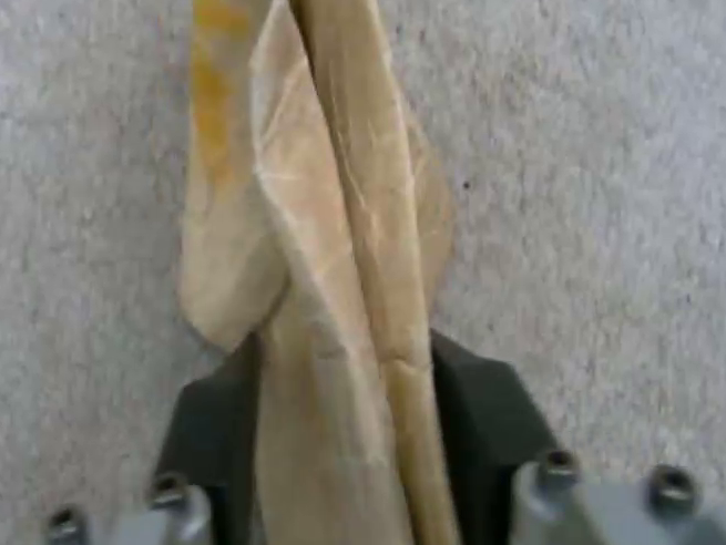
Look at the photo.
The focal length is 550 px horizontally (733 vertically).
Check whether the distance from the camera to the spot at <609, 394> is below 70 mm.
No.
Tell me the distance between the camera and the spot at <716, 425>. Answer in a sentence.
In camera coordinates, the spot at <716, 425> has a depth of 165 mm.
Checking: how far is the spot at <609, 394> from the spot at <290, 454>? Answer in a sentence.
The actual distance between the spot at <609, 394> and the spot at <290, 454> is close to 93 mm.
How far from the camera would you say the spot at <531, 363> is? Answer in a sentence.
The spot at <531, 363> appears at a camera distance of 152 mm.
